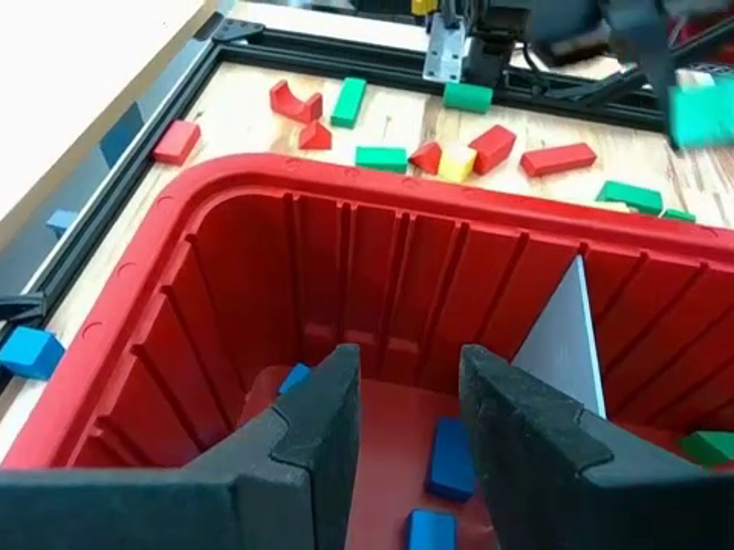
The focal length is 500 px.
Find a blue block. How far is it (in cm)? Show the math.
Pixel: (32, 352)
Edge pixels: (17, 375), (43, 332)
Apparent size = sqrt((43 - 17)^2 + (375 - 332)^2) = 50 px
Actual size ≈ 3.8 cm
Depth = focal length * actual size / apparent size = 500 * 3.8 / 50 = 38.0 cm
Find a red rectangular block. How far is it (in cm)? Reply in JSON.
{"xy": [560, 159], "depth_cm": 58.8}
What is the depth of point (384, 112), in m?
0.645
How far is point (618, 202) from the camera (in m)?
0.537
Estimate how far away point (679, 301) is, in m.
0.280
